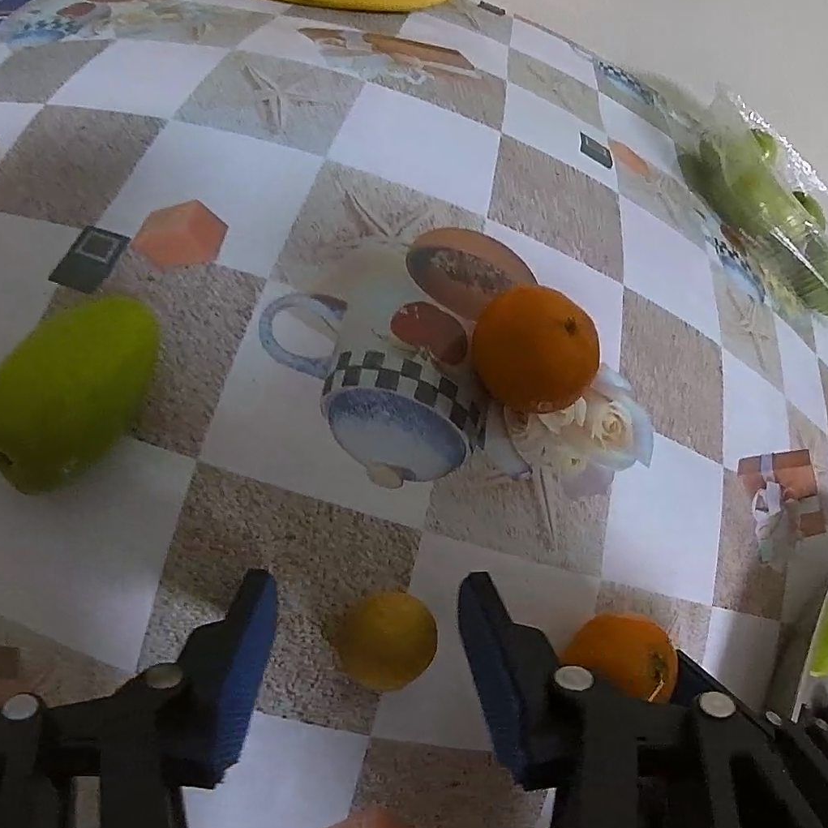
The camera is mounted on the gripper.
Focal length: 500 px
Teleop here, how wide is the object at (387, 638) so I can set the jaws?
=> 1.0 inches
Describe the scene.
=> A black gripper with blue inner pads hovers over a table covered in a checkered cloth printed with cups, roses and starfish. Small orange and yellowish round fruits and a green oblong fruit lie on the cloth. A clear plastic bag with green items inside sits at the right.
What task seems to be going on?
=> Picking up a small round yellowish fruit
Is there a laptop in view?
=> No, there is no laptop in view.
